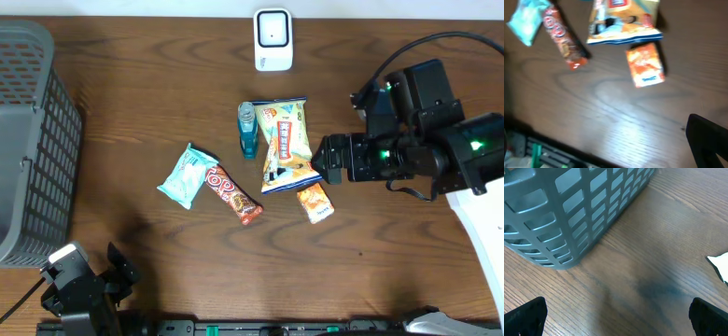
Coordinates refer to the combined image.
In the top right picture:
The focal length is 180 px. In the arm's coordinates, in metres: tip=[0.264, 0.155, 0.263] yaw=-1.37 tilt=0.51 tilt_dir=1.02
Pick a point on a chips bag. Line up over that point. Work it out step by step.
Chips bag: pixel (625, 3)
Spot straight below the gripper: (643, 76)
Gap right in the picture ≈ -0.034 m
Gap up in the picture ≈ 0.132 m
Picture right, in the arm's axes = (cos(yaw), sin(yaw)) = (cos(-1.37), sin(-1.37)) = (0.199, -0.980)
Picture up, in the arm's axes = (-sin(yaw), cos(yaw)) = (0.980, 0.199)
Move = gap right × picture right + gap up × picture up = -0.034 × (0.199, -0.980) + 0.132 × (0.980, 0.199) = (0.123, 0.060) m
Goal = tip + move = (0.264, 0.155) + (0.123, 0.060) = (0.387, 0.215) m
Length of the move = √(0.123² + 0.060²) = 0.137 m
Lined up before moving (within 0.02 m)? 0.137 ≥ 0.02, so no
